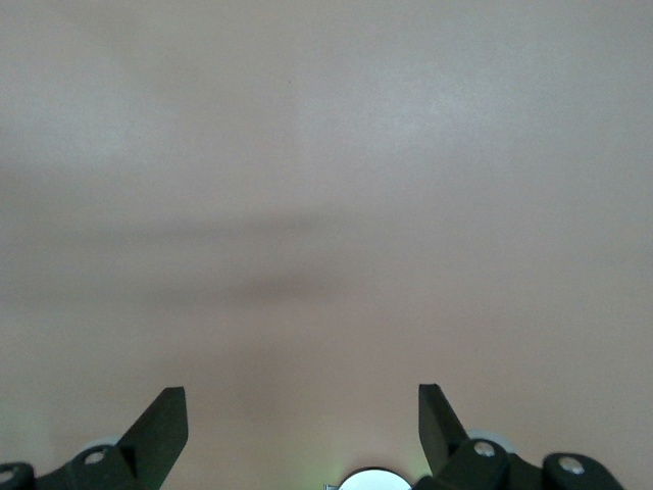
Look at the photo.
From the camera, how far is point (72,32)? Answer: 579mm
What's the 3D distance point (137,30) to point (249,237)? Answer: 345mm
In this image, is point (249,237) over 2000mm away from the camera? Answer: no
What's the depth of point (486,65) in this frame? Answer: 554mm
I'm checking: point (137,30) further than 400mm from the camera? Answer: yes
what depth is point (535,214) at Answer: 596mm
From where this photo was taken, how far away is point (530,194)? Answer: 590mm
